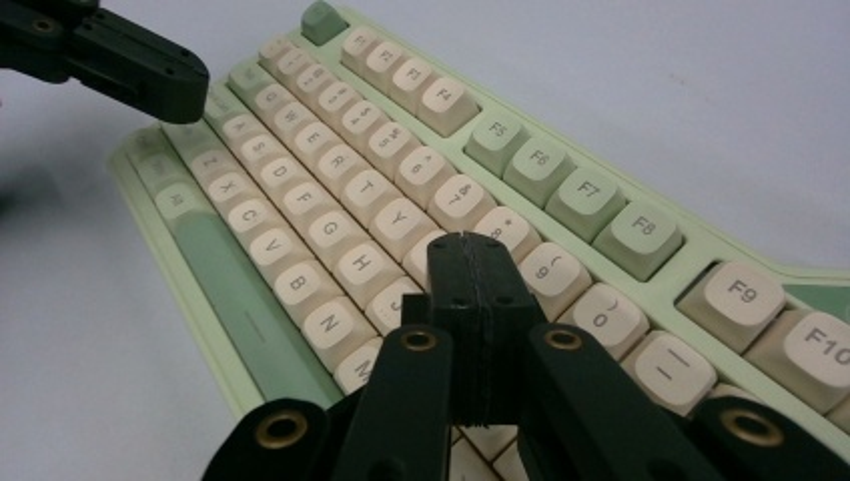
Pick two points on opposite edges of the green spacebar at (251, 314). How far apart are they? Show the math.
True span ≈ 1.8 cm
Edges: (228, 331), (276, 298)
Span in the image = √((276 − 228)² + (331 − 298)²) = 58 px
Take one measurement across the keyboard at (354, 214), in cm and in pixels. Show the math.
True span ≈ 22.6 cm
Edges: (124, 198), (732, 242)
Span in the image = √((732 − 124)² + (242 − 198)²) = 610 px
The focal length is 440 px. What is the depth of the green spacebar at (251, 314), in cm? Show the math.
Distance = focal length × true span ÷ span in the image = 440 × 1.8 ÷ 58 = 13.7 cm
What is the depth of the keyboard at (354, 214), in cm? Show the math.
Distance = focal length × true span ÷ span in the image = 440 × 22.6 ÷ 610 = 16.3 cm
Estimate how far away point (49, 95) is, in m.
0.283
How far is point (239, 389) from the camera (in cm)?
13.0
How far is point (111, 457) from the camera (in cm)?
14.7
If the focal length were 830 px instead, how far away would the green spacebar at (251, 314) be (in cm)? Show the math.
Distance = focal length × true span ÷ span in the image = 830 × 1.8 ÷ 58 = 25.8 cm
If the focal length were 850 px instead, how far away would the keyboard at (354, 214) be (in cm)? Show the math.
Distance = focal length × true span ÷ span in the image = 850 × 22.6 ÷ 610 = 31.5 cm
